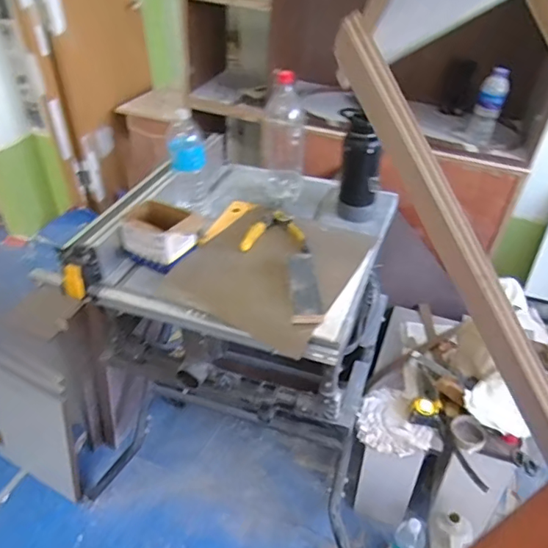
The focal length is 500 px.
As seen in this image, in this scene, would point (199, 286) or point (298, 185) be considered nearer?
point (199, 286)

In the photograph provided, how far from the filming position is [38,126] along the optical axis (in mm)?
2514

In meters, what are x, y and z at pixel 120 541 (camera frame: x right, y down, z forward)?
(-0.440, 0.763, 1.429)

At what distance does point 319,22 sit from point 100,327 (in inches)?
46.18

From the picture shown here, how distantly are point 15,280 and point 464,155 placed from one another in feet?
7.072

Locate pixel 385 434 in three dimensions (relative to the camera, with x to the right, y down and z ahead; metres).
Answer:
(0.267, 0.385, 1.201)

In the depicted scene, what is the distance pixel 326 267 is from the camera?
3.394 ft

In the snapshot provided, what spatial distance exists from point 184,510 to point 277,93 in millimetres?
1172

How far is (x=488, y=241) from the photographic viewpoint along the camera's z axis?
1570 millimetres

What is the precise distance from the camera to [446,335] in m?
1.454

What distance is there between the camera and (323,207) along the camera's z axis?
1.220 m

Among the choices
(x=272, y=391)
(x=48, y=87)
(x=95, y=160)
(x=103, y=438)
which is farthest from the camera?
(x=95, y=160)

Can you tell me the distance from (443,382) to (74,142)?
88.11 inches

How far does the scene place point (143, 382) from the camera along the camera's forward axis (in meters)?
1.610

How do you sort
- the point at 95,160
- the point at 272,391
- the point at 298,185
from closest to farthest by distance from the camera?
the point at 272,391, the point at 298,185, the point at 95,160

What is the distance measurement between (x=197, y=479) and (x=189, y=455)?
3.12 inches

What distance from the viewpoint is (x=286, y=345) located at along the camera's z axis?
999 millimetres

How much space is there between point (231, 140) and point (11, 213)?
1332 millimetres

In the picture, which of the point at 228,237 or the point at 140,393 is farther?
the point at 140,393

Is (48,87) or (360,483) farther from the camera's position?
(48,87)

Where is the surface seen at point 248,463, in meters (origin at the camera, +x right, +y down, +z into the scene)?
(-0.079, 0.590, 1.554)

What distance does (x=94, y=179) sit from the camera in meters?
2.767

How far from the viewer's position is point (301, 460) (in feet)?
5.700
